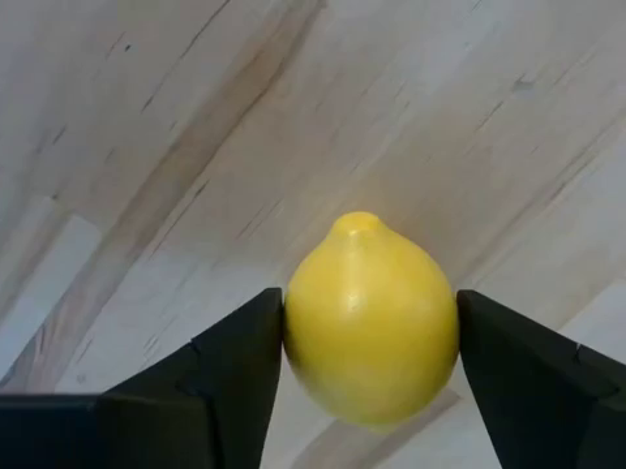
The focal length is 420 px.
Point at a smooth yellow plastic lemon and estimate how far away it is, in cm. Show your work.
Location: (371, 306)
Opposite edges: (298, 266), (443, 386)
Apparent size = sqrt((443 - 298)^2 + (386 - 266)^2) = 188 px
Actual size: about 4.2 cm
Distance = focal length * actual size / apparent size = 420 * 4.2 / 188 = 9.4 cm
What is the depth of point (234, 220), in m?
0.12
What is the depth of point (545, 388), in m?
0.07
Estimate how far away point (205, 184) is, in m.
0.11
